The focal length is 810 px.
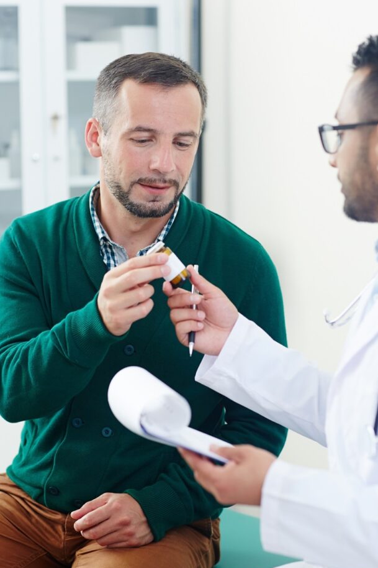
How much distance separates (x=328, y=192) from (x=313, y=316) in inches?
16.2

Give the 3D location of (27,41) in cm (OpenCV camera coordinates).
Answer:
(-64, -95, 321)

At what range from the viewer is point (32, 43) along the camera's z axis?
10.5 ft

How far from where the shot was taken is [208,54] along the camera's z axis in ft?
11.0

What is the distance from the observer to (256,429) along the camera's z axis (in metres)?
1.62

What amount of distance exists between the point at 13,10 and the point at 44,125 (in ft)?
1.52

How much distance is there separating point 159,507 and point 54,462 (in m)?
0.24

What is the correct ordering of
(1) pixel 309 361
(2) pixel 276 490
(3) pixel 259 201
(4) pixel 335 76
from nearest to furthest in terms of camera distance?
(2) pixel 276 490
(1) pixel 309 361
(4) pixel 335 76
(3) pixel 259 201

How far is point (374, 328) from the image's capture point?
112 centimetres

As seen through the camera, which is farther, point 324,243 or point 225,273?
point 324,243

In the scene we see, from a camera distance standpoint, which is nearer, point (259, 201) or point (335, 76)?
point (335, 76)

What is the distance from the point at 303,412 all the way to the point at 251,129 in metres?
1.93

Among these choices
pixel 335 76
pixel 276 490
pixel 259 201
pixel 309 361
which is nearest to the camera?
pixel 276 490

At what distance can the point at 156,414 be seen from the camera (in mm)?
1127

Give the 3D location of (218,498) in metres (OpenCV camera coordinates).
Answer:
(0.04, 0.27, 1.02)

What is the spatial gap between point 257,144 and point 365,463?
2149mm

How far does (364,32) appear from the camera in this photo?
7.78 ft

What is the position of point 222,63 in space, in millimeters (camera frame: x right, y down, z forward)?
(136, -894, 3299)

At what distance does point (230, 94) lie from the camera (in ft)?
10.8

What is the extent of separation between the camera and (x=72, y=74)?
3279 mm

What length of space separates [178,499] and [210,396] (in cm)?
22

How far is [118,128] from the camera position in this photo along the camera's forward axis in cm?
162

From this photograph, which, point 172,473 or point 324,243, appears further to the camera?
point 324,243
